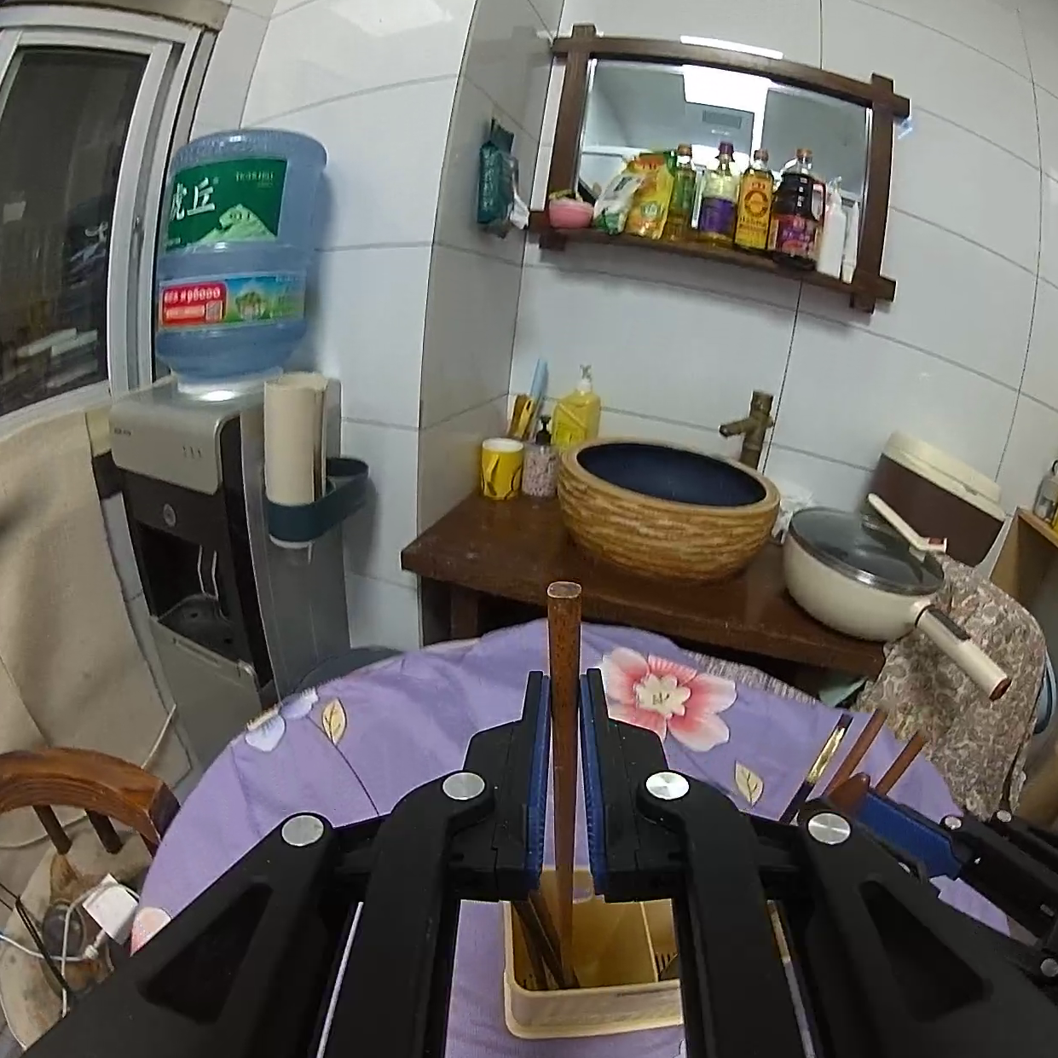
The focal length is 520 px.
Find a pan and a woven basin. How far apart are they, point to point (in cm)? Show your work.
Pan: at (864, 575), depth ≈ 66.0 cm
Woven basin: at (660, 510), depth ≈ 72.6 cm
Offset across the image ≈ 30.6 cm
Depth offset = 72.6 - 66.0 = 6.6 cm
Total distance = √(offset across the image² + depth offset²) = √(30.6² + 6.6²) = 31.3 cm
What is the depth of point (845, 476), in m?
1.047
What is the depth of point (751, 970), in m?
0.043
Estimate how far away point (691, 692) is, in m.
0.568
